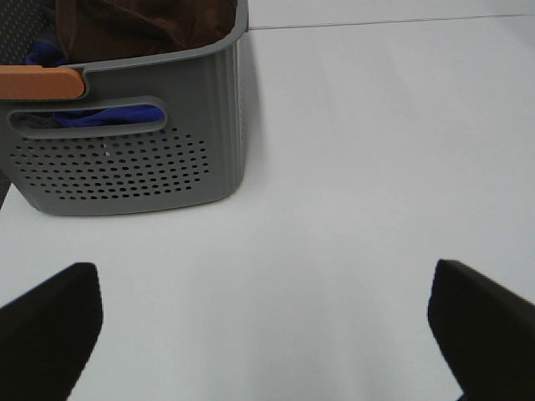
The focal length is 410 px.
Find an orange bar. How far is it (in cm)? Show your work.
Location: (38, 82)
Opposite edges: (42, 67), (42, 99)
Size in the image = 99 - 67 = 32 px
Physical size: about 2.4 cm
Depth = focal length * physical size / size in the image = 410 * 2.4 / 32 = 30.8 cm
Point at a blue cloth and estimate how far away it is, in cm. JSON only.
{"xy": [93, 117], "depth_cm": 35.1}
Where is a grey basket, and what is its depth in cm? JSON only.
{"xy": [126, 167], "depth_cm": 38.3}
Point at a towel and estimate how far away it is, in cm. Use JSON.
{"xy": [143, 20], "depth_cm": 49.0}
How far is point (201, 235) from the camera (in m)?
0.429
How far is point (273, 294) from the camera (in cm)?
38.4
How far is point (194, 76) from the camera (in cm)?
31.7
